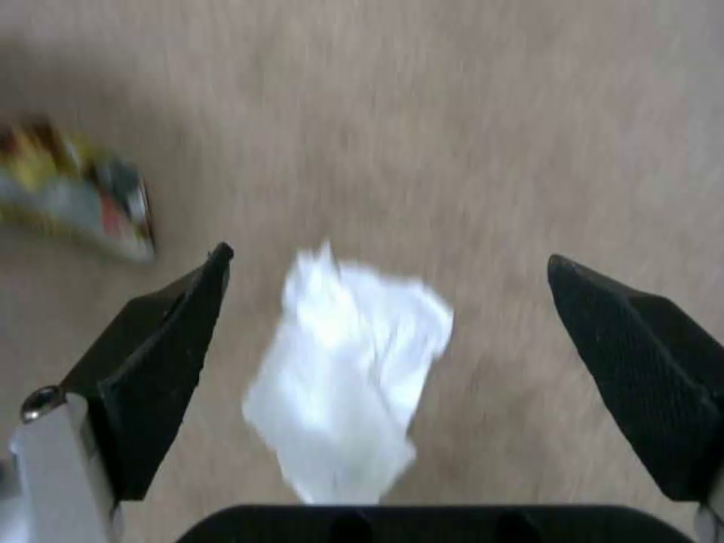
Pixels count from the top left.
Out of the point at x=667, y=510 and the point at x=486, y=154, the one further from the camera is the point at x=486, y=154.
In this photo, of the point at x=372, y=121 and the point at x=547, y=449, the more distant one is the point at x=372, y=121.
The distance between the lens and the point at x=703, y=276 is 287 millimeters.
The estimated depth of the point at x=87, y=307 from the camera is 250 millimeters.
Along the camera's viewing axis, the point at x=309, y=132 is 312 millimeters out.
